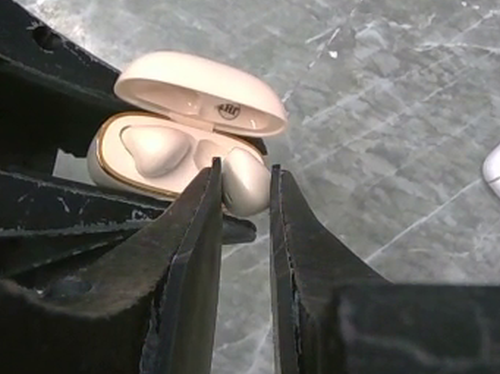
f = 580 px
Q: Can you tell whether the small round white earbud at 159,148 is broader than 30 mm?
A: nope
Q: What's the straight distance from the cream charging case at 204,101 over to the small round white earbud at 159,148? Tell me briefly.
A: My estimate is 20 mm.
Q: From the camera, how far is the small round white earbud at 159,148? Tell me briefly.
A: The depth is 161 mm.
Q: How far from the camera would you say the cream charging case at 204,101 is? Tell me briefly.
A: The camera is 171 mm from the cream charging case at 204,101.
